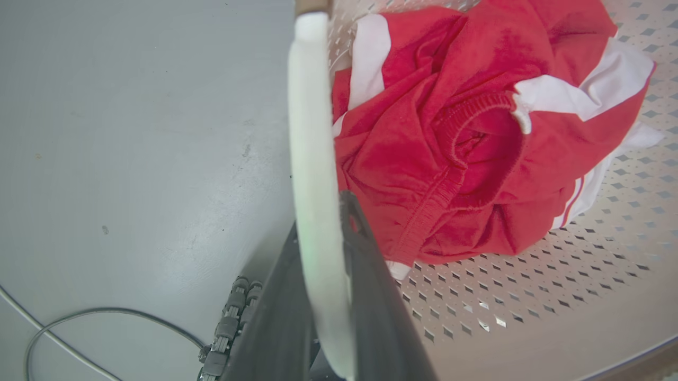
<question>distance from camera to the point at (x=509, y=217) (cm)?</question>
<answer>23.6cm.</answer>
<question>Compute the depth of the point at (x=409, y=227) in camera coordinates. Give it in cm.</question>
<answer>21.8cm.</answer>
<question>In this picture, how far from the camera is the point at (x=571, y=140) (cm)?</question>
<answer>21.2cm.</answer>
<question>Next, the distance between the point at (x=571, y=140) and the point at (x=409, y=227). Give it in cm.</question>
<answer>15.5cm.</answer>
